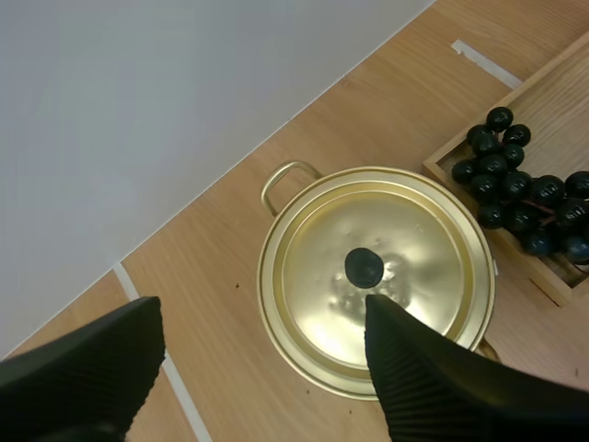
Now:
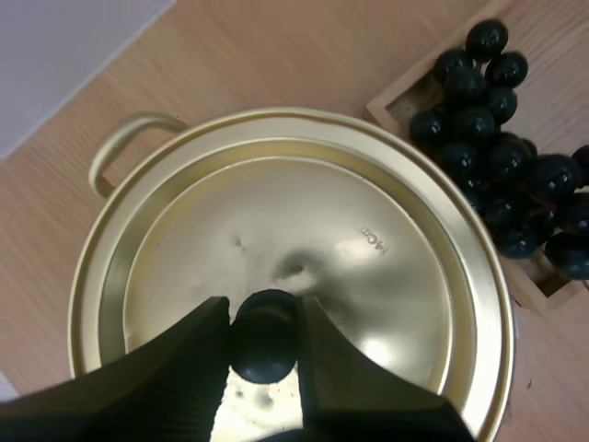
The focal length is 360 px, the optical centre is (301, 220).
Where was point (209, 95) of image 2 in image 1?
[318, 164]
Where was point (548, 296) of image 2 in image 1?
[572, 287]
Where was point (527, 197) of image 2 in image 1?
[538, 209]
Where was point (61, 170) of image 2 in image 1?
[220, 212]
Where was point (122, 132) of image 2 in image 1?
[282, 168]
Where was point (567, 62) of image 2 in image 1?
[565, 131]
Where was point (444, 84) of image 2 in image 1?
[471, 145]
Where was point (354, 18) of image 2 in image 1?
[414, 115]
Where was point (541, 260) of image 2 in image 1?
[568, 266]
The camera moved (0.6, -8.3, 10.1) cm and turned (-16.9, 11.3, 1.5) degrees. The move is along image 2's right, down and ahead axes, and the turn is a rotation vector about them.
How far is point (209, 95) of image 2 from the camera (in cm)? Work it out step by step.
In image 1: (318, 164)
Lens distortion: small
With the camera's turn undone = (318, 164) rotated by (16.9, -11.3, -1.5) degrees = (241, 45)
Shift in y = 45 - 95 = -50 px
Pixels from centre = 45 - 220 = -175 px
Depth = (focal length * move down - pixels from centre * move ahead) / shift = (360 * (-8.3) - (-175) * 10.1) / (-50) = (-2988 - (-1767.5)) / (-50) = -1220.5 / (-50) = 24.4 cm
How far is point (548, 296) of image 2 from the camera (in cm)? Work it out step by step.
In image 1: (572, 287)
Lens distortion: small
With the camera's turn undone = (572, 287) rotated by (16.9, -11.3, -1.5) degrees = (473, 173)
Shift in y = 173 - 296 = -123 px
Pixels from centre = 173 - 220 = -47 px
Depth = (focal length * move down - pixels from centre * move ahead) / shift = (360 * (-8.3) - (-47) * 10.1) / (-123) = (-2988 - (-474.7)) / (-123) = -2513.3 / (-123) = 20.4 cm
